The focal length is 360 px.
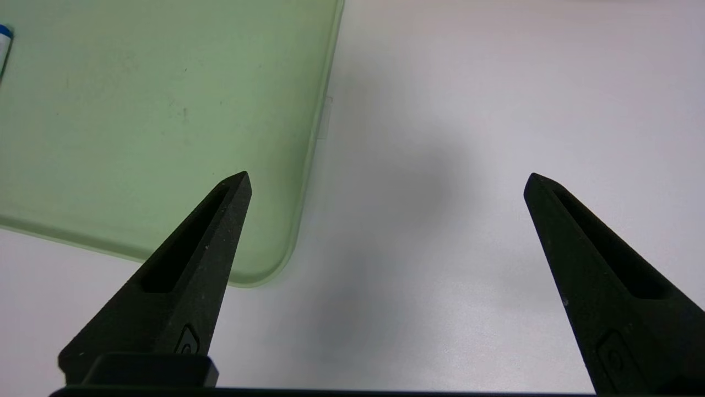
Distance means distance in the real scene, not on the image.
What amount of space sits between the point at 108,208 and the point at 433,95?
26.0cm

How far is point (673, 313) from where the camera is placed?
68 mm

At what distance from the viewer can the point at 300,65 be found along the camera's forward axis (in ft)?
0.850

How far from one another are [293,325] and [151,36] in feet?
0.821

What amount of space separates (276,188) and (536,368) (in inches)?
8.06

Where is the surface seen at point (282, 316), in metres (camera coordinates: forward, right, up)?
(0.248, -0.050, -0.080)

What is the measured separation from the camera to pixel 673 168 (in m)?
0.215

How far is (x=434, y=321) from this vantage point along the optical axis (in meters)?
0.230

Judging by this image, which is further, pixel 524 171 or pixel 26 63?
pixel 26 63

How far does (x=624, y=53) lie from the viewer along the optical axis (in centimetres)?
22.6

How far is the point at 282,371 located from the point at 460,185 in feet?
0.574

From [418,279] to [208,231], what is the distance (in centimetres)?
17.1

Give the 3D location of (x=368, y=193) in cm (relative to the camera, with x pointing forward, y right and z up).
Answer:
(24.5, 0.9, 0.5)

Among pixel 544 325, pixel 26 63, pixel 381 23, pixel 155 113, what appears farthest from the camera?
pixel 26 63

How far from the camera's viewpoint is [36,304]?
0.282 m

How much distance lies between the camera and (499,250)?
0.747ft

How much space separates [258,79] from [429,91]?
0.125 meters

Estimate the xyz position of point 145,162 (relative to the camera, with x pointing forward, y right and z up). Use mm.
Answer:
(274, -162, 30)

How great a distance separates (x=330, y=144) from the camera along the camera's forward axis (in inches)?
9.94

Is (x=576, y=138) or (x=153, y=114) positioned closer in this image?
(x=576, y=138)

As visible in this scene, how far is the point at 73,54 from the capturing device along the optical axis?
293mm

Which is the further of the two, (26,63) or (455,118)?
(26,63)

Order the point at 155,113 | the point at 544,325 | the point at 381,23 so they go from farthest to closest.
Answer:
the point at 155,113 > the point at 381,23 > the point at 544,325
